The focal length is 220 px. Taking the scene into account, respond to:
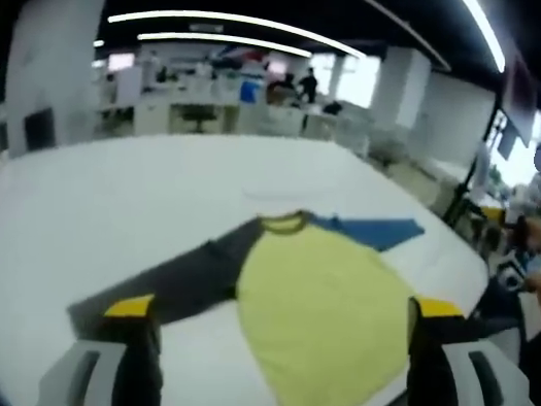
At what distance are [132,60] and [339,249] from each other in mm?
5321

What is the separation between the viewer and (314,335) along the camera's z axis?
0.963ft

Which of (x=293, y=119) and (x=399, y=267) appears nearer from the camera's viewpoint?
(x=399, y=267)

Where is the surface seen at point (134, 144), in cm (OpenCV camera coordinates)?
(-61.1, -26.2, 82.0)

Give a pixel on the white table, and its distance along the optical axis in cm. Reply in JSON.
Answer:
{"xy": [130, 194], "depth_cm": 52.4}

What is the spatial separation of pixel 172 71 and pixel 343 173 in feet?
20.275

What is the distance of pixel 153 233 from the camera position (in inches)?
16.72

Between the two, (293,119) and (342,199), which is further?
(293,119)

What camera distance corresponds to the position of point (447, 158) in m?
3.600

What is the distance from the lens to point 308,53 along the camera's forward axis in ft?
18.410

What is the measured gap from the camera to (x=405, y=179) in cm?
338.5

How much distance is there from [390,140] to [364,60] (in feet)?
9.958

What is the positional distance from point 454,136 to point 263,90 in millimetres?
4252

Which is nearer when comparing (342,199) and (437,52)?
(342,199)

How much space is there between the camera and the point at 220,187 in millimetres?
634

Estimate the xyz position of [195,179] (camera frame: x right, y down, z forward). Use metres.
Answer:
(-0.232, -0.072, 0.646)

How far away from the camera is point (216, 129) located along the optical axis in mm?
3485

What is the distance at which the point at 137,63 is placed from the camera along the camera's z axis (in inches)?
122.15

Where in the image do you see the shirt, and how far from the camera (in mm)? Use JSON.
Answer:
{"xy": [320, 317], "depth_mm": 323}
